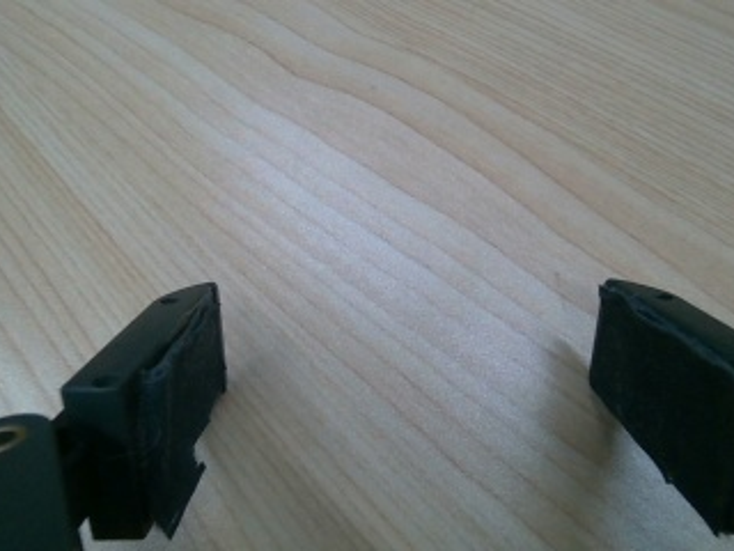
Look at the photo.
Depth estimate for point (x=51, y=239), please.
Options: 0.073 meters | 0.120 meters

0.120 meters

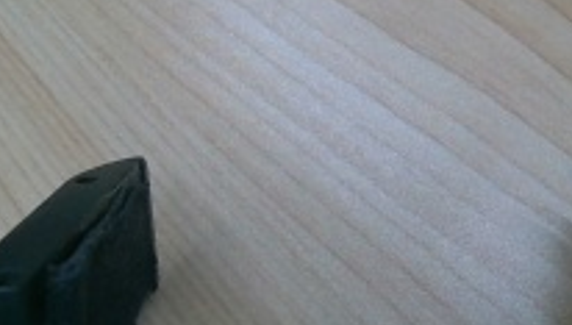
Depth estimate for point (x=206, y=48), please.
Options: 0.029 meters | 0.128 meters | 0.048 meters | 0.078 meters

0.128 meters

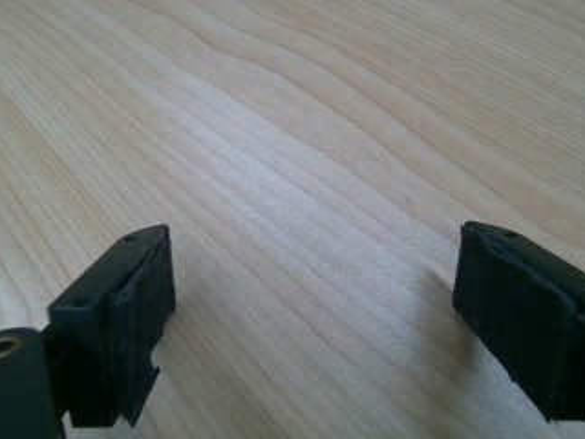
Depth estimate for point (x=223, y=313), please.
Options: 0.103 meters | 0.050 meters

0.103 meters

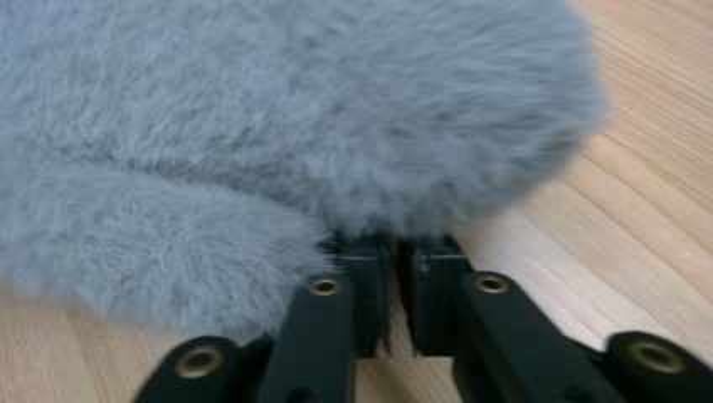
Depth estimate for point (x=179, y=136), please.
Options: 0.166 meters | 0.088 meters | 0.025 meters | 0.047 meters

0.088 meters

